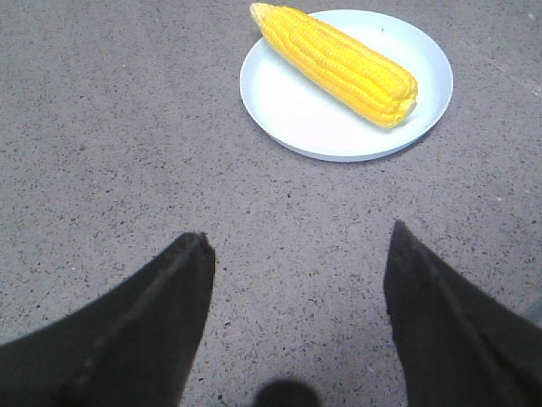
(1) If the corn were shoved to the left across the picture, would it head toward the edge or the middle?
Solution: The middle
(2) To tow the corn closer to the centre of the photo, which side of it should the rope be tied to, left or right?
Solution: Left
